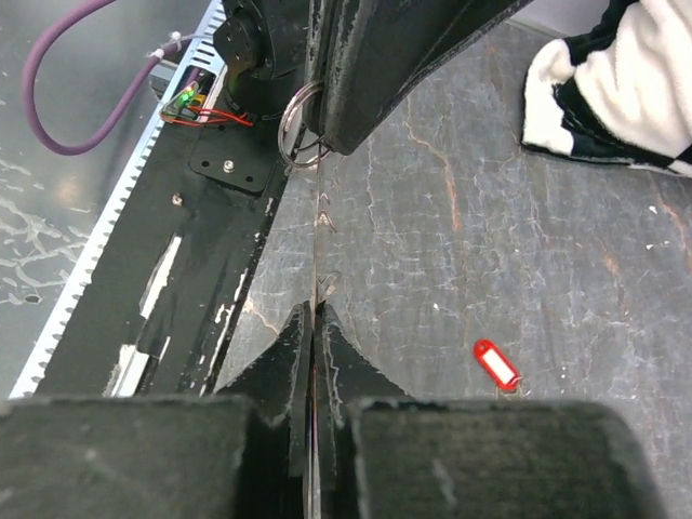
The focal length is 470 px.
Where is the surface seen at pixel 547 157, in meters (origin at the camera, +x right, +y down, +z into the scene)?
(0.213, -0.109, 0.508)

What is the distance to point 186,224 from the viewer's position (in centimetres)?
38.3

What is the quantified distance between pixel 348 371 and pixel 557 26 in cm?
63.3

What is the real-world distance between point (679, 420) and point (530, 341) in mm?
158

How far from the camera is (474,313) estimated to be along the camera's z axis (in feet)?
1.40

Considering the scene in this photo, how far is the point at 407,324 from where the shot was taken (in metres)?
0.41

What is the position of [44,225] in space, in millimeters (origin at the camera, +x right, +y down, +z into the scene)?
(-238, -27, 354)

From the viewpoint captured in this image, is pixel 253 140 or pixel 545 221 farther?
pixel 545 221

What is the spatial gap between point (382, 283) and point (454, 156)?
0.528 feet

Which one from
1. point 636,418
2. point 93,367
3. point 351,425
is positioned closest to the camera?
point 351,425

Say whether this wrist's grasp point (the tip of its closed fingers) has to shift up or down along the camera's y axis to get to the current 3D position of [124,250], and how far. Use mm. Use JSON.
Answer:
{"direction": "up", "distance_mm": 25}

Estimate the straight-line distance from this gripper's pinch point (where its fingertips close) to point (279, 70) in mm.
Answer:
244

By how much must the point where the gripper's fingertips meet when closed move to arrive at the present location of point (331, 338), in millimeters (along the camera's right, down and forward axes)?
(7, 1, -39)

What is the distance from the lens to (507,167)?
1.610 feet

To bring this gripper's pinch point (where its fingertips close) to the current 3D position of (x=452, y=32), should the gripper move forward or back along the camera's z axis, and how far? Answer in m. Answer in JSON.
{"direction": "back", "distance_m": 0.029}

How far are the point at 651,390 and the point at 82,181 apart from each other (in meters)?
0.54

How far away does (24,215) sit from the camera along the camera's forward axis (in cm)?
35.2

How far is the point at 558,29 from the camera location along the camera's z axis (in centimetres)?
58.3

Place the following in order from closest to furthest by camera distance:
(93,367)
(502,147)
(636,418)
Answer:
(93,367) → (636,418) → (502,147)

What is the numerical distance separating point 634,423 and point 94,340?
0.46 m

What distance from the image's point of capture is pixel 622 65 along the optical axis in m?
0.47

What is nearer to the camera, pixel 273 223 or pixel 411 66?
pixel 411 66

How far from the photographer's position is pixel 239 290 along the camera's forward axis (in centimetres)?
38.0

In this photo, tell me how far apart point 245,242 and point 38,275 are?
160 mm

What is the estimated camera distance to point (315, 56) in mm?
114

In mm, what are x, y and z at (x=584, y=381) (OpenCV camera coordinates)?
(214, 110, 432)

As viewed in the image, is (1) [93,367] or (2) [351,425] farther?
(1) [93,367]
